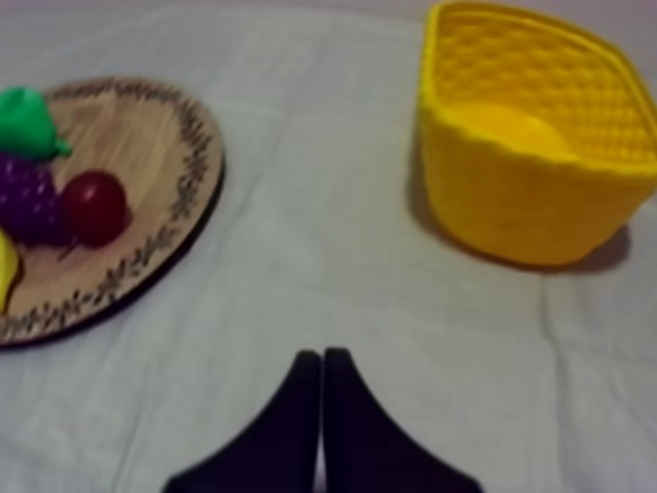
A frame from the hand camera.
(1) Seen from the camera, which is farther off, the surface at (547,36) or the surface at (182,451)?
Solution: The surface at (547,36) is further.
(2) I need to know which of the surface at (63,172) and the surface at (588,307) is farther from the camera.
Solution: The surface at (63,172) is the more distant one.
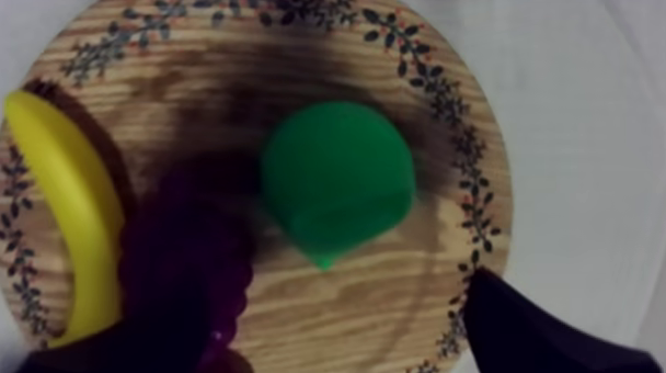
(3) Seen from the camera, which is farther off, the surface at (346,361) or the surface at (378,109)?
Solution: The surface at (346,361) is further.
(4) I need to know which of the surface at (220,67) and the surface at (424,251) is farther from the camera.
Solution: The surface at (424,251) is the more distant one.
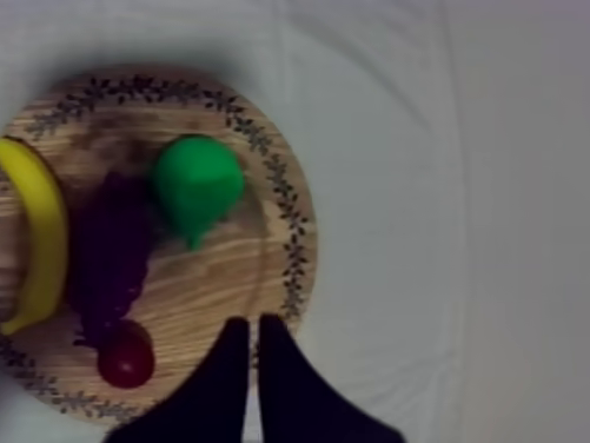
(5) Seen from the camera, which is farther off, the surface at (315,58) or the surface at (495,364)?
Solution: The surface at (495,364) is further.
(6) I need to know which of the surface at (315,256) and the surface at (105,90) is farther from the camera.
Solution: The surface at (315,256) is the more distant one.
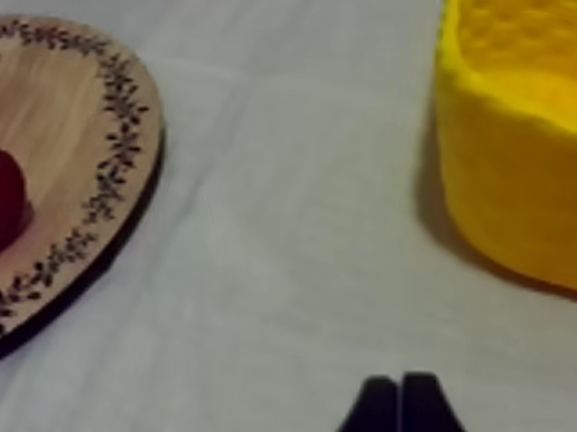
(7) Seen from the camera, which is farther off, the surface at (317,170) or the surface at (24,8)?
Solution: The surface at (24,8) is further.
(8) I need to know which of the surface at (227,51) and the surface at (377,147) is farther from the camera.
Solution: The surface at (227,51) is the more distant one.
